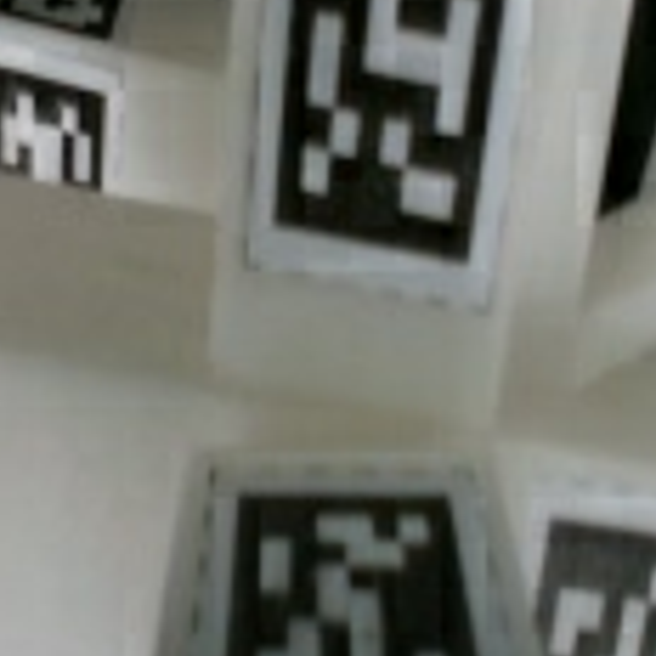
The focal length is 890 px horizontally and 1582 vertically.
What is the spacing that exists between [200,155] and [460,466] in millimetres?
85

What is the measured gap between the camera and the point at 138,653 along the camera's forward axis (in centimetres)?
9.9

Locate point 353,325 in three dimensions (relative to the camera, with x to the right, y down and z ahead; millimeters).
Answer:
(3, 0, 93)

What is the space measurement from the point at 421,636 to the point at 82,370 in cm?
4.1

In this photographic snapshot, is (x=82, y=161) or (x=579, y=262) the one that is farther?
(x=82, y=161)

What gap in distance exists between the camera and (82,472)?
0.308 feet

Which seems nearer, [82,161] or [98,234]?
[98,234]

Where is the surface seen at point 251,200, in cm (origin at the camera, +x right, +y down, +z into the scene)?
(-0.8, -0.7, 8.9)

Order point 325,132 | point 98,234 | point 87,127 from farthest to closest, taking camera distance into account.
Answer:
point 87,127
point 98,234
point 325,132

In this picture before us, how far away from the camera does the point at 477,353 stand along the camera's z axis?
0.095 meters

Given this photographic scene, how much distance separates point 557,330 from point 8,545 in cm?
6.2

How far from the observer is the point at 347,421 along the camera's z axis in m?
0.096

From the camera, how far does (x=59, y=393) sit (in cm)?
9.2

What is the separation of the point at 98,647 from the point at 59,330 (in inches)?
0.81

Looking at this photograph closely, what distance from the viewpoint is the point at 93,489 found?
0.309 ft

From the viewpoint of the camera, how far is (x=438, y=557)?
3.02 inches

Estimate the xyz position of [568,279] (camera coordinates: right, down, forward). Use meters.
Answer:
(0.026, -0.003, 0.099)

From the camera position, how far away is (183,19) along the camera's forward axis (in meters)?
0.174

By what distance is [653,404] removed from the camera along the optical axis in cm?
10.7

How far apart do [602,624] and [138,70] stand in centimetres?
9.8

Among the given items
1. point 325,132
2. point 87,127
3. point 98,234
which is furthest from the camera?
point 87,127

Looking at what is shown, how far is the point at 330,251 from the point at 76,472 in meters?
0.030
